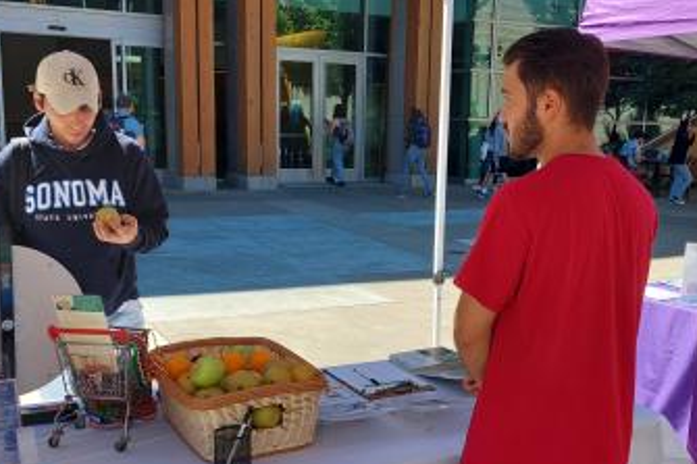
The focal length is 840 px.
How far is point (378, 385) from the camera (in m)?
2.355
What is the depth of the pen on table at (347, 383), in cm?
237.9
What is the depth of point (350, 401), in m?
2.166
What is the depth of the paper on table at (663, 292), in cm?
416.0
